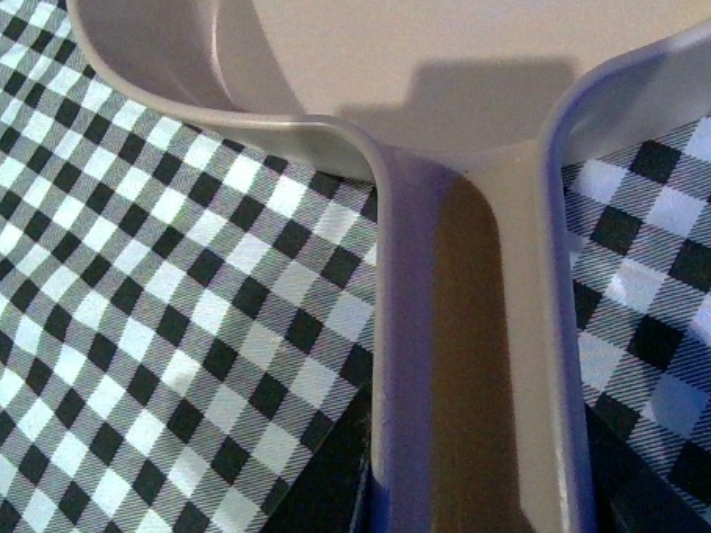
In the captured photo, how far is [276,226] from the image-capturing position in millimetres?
189

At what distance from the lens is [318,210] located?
0.18 metres

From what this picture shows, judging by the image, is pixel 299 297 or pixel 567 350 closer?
pixel 567 350

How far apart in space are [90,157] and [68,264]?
0.135 feet

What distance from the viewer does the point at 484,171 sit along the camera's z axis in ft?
0.34

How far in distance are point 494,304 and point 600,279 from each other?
60 millimetres

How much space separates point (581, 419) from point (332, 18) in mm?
158

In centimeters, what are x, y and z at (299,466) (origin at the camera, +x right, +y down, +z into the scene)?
(-1.4, 5.2, 16.4)

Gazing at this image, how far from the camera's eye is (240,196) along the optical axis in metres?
0.20

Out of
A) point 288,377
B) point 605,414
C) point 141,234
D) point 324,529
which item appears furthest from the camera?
point 141,234

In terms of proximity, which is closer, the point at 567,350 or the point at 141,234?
the point at 567,350

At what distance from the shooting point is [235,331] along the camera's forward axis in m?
0.18

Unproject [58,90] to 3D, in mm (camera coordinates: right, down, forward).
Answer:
(-115, -69, 254)

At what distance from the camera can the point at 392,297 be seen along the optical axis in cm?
8.9

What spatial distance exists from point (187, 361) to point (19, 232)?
10.0 cm

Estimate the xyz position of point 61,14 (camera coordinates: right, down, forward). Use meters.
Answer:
(-0.121, -0.104, 0.270)

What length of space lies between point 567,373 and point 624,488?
0.051ft

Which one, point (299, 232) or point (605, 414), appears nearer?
point (605, 414)

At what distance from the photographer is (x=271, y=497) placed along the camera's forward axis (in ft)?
0.54

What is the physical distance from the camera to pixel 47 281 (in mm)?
223

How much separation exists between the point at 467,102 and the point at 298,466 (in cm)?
10.7

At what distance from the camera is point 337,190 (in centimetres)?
18.3

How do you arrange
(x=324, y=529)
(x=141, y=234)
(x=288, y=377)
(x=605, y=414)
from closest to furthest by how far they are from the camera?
(x=324, y=529) → (x=605, y=414) → (x=288, y=377) → (x=141, y=234)
